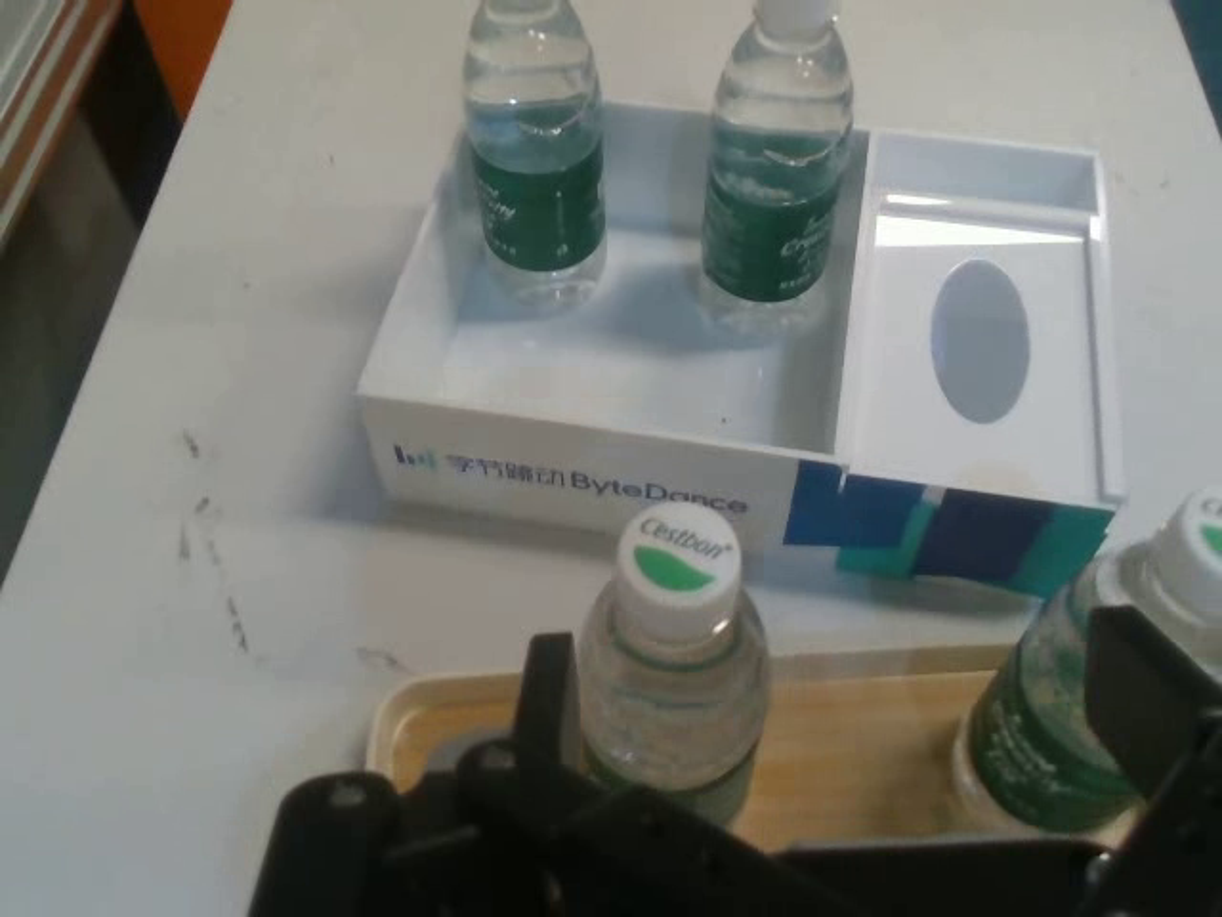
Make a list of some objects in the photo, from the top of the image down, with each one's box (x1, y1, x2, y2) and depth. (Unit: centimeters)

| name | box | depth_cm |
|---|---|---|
| clear plastic water bottle | [464, 0, 605, 311] | 48.2 |
| clear plastic water bottle | [703, 0, 853, 336] | 47.0 |
| white tissue box organizer | [359, 105, 1123, 594] | 46.3 |
| clear plastic water bottle | [953, 487, 1222, 833] | 37.7 |
| clear plastic water bottle | [577, 502, 769, 823] | 30.9 |
| wooden tray | [367, 648, 1004, 850] | 46.0 |

